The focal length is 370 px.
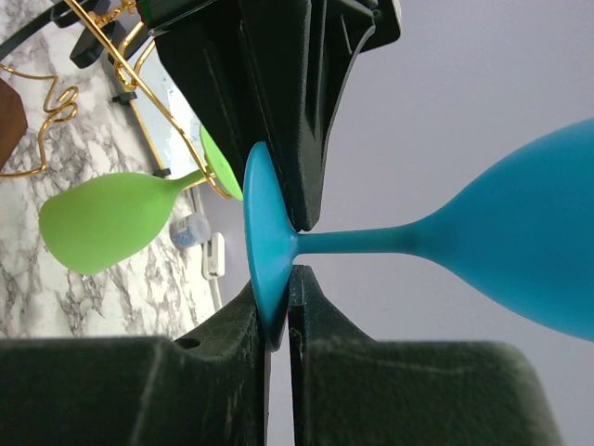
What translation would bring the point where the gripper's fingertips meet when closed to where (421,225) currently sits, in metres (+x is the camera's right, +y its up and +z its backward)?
(0.049, 0.018, 0.023)

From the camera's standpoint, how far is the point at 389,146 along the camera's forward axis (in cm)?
73.3

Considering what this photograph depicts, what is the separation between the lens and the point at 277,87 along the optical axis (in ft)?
0.379

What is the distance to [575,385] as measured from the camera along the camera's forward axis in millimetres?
577

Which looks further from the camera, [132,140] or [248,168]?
[132,140]

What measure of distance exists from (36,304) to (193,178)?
0.818 feet

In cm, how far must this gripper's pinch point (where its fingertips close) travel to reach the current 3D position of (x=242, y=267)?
64.7

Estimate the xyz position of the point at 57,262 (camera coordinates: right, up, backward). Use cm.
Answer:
(-29.3, -4.6, -43.8)

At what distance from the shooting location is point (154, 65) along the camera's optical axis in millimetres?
691

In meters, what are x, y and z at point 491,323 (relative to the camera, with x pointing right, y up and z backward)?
(0.334, -0.171, -0.628)

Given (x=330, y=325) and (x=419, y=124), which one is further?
(x=419, y=124)

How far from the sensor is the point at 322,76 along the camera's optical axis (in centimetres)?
15.3

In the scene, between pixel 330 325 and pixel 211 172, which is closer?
pixel 330 325

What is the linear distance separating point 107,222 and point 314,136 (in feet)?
0.792

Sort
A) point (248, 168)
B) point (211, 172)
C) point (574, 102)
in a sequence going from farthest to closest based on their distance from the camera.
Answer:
point (574, 102), point (211, 172), point (248, 168)

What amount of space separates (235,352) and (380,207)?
2.224 ft

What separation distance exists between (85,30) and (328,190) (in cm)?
52.3

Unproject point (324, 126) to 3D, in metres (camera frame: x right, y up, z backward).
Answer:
(0.011, 0.041, -0.152)

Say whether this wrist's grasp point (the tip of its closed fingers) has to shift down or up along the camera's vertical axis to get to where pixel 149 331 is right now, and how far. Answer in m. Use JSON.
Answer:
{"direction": "down", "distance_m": 0.142}

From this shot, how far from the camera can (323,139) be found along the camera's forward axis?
15.0 cm

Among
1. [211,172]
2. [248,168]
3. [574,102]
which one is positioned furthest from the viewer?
[574,102]

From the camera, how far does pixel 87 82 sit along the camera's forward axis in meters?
0.600

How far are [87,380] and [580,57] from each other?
869 millimetres

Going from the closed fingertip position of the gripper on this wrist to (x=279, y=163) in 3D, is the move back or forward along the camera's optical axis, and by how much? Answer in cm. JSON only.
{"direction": "back", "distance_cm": 2.4}

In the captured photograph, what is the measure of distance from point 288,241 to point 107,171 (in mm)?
545

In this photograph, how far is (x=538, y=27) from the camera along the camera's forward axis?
0.678 m

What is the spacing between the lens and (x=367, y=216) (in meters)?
0.723
